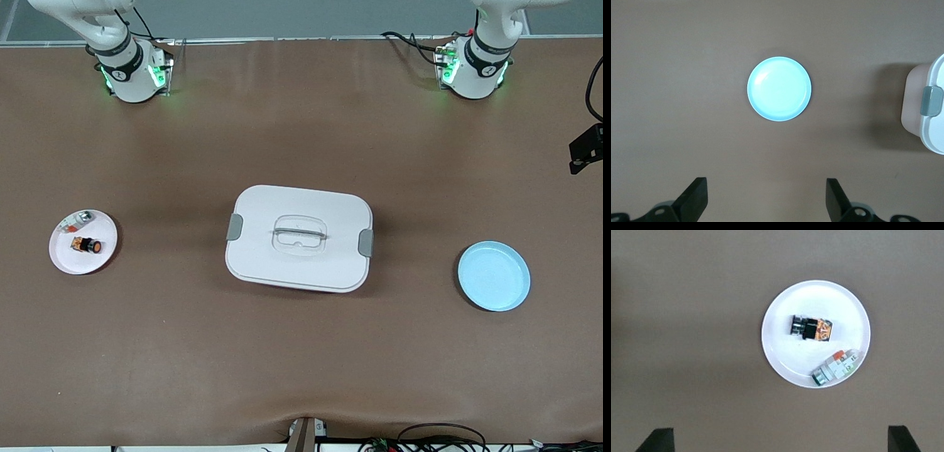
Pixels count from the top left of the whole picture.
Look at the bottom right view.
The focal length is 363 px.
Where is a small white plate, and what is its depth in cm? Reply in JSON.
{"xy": [780, 357], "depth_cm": 62.9}
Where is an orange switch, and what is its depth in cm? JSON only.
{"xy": [812, 328], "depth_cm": 60.0}
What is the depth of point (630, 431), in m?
0.634
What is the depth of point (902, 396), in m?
0.646
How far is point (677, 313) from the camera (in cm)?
62.2
